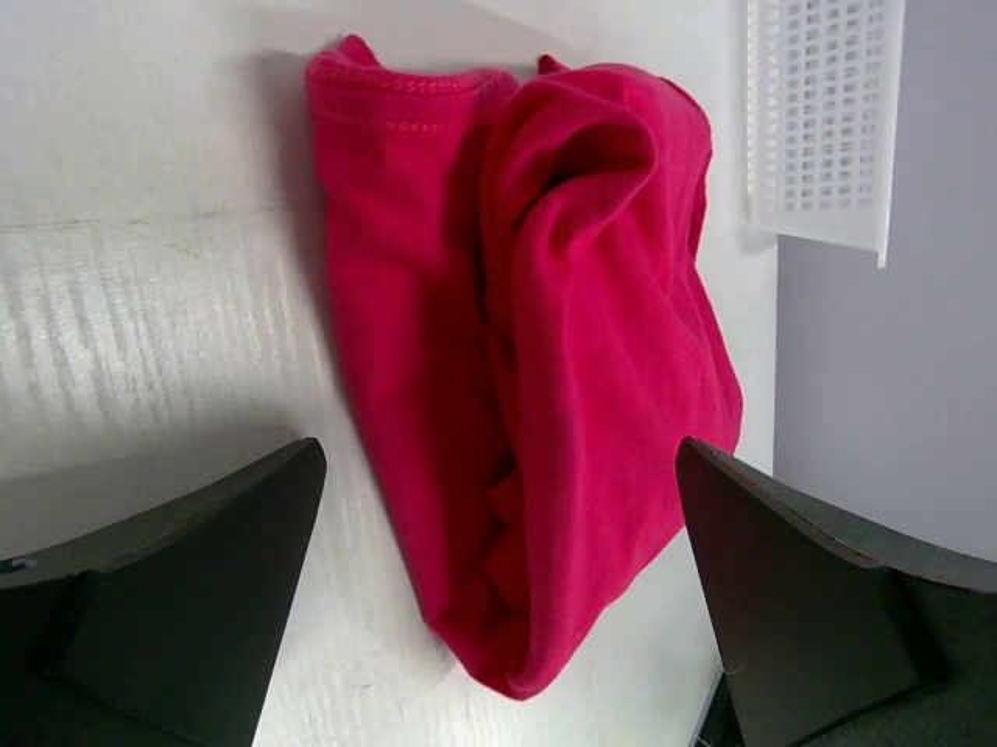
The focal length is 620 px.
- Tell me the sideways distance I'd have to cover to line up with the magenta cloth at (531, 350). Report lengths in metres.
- right: 0.015 metres
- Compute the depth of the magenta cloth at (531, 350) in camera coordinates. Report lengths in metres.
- 0.155 metres
